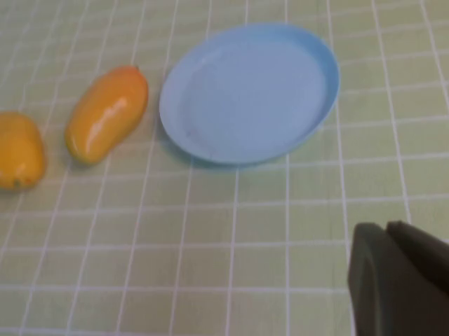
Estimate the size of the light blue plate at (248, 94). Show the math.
Real span: about 17.8 cm
Edges: (162, 123), (336, 65)
Apparent span = sqrt((336 - 162)^2 + (123 - 65)^2) = 183 px
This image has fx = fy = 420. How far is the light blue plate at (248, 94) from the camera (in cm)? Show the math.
Depth = focal length * real span / apparent span = 420 * 17.8 / 183 = 40.9 cm
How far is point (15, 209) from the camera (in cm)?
41.8
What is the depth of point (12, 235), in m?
0.405
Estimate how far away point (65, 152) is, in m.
0.438
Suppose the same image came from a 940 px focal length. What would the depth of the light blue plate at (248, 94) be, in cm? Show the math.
Depth = focal length * real span / apparent span = 940 * 17.8 / 183 = 91.4 cm
